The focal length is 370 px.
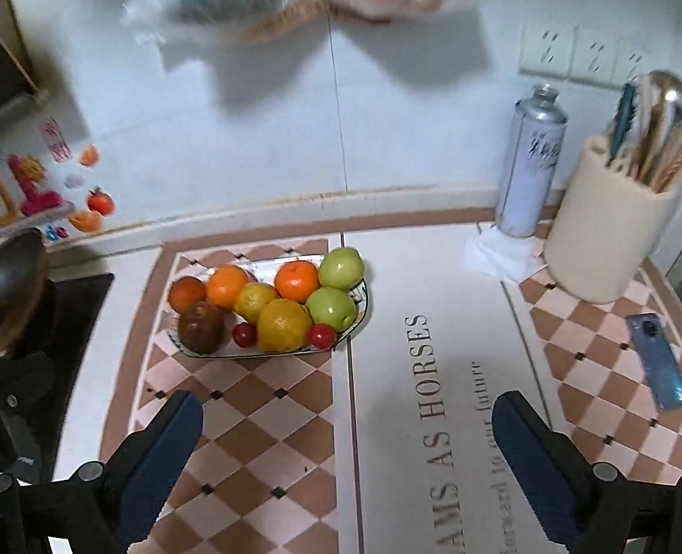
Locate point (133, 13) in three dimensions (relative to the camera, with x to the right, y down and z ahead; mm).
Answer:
(-193, -247, 233)

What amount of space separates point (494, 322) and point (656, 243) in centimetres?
42.8

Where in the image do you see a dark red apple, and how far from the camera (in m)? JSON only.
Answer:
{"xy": [201, 327], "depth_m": 0.417}

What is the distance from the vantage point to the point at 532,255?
0.519m

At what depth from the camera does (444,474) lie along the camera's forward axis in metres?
0.330

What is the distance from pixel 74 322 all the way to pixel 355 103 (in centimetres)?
58.3

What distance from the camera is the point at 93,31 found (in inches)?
13.04

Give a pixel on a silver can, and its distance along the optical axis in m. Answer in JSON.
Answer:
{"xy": [532, 161], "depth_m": 0.447}

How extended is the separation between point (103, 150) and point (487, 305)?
63.5cm

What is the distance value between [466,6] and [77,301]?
2.442 feet

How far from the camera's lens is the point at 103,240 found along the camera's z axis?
60.3cm

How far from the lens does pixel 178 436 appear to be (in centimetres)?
9.4

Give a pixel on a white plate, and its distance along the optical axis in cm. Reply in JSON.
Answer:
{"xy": [356, 316], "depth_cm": 43.9}

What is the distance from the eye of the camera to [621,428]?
0.320 metres

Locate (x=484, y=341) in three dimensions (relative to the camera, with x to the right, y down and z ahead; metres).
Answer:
(0.181, 0.080, 0.432)

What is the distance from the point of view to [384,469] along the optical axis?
341mm

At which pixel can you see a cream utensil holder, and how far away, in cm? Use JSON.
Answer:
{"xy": [612, 220], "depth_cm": 35.7}

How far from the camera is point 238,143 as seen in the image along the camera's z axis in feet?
1.668

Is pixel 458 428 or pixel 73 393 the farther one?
pixel 73 393

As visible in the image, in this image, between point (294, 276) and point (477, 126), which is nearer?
point (294, 276)

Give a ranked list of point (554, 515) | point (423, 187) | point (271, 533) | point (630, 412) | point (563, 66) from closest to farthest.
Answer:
point (554, 515) → point (271, 533) → point (630, 412) → point (563, 66) → point (423, 187)

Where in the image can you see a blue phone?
(660, 362)
